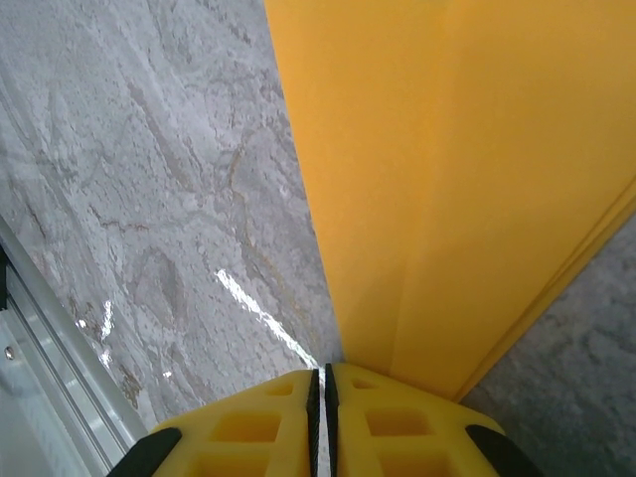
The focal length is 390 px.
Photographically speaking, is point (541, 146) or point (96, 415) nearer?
point (541, 146)

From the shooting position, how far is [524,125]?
0.199ft

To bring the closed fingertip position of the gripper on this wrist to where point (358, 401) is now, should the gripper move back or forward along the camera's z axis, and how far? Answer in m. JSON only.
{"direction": "back", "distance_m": 0.022}

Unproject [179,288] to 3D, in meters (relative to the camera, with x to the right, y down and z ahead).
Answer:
(-0.048, 0.017, 0.132)

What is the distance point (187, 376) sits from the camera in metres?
0.139

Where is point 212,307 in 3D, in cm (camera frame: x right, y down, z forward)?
(-3.4, 2.2, 12.2)

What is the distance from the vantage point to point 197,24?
0.342 feet

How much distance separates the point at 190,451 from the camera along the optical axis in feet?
0.191

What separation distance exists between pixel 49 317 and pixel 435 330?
9.38 inches

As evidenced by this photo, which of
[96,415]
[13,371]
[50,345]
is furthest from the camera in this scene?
[13,371]

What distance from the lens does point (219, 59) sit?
10.1 cm

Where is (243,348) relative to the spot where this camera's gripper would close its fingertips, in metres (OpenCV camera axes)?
(-0.024, -0.003, 0.022)

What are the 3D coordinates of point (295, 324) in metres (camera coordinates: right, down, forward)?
(-0.006, 0.022, 0.101)

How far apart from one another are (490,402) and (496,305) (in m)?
0.020

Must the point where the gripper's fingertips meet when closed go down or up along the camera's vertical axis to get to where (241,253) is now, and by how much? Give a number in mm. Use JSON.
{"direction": "up", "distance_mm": 31}

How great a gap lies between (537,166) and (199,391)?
0.125 metres

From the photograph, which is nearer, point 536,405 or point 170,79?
point 536,405

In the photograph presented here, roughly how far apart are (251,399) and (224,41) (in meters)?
0.086

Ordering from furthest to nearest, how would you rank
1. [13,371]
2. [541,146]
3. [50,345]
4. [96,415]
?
[13,371], [50,345], [96,415], [541,146]

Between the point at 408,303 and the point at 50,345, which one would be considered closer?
the point at 408,303

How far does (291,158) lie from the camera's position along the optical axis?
9.2cm

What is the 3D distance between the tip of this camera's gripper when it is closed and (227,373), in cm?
4.3

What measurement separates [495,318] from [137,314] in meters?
0.136

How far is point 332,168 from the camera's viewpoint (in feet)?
0.277

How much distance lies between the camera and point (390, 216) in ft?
0.256

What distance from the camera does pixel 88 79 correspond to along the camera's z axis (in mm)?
147

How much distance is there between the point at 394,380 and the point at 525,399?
0.024m
